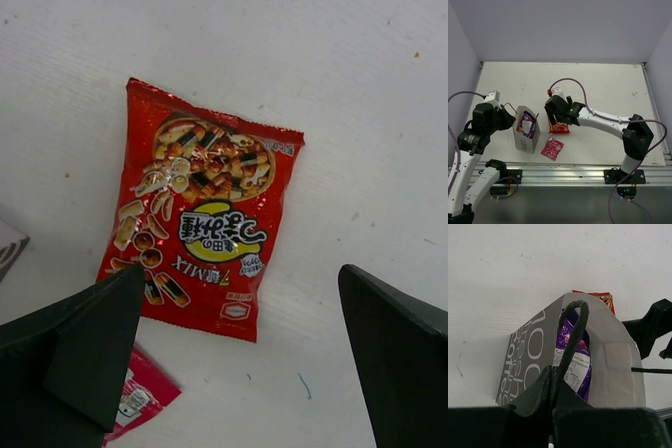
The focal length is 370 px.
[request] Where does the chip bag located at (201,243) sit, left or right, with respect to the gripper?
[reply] Left.
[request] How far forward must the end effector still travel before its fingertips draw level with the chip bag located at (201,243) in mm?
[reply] 53 millimeters.
